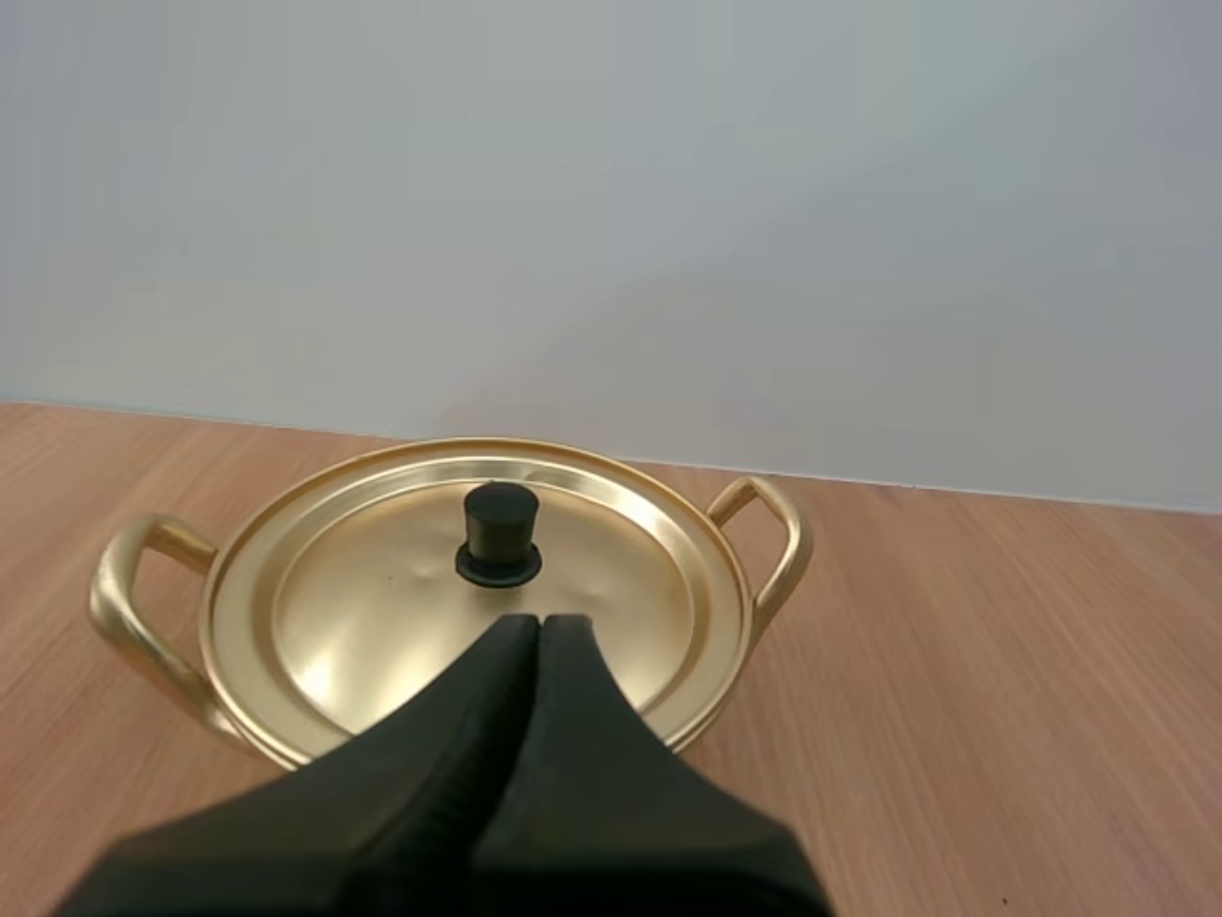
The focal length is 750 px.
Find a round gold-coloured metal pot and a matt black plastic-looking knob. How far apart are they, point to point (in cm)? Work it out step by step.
Round gold-coloured metal pot: at (117, 597), depth ~ 18.5 cm
Matt black plastic-looking knob: at (501, 533), depth ~ 22.4 cm
Difference across the image ~ 9.1 cm
Depth difference = 22.4 - 18.5 = 3.9 cm
Straight-line distance = sqrt(difference across the image**2 + depth difference**2) = sqrt(9.1**2 + 3.9**2) = 9.9 cm
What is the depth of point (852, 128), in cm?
35.5
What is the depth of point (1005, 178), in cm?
36.7
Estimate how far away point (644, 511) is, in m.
0.285
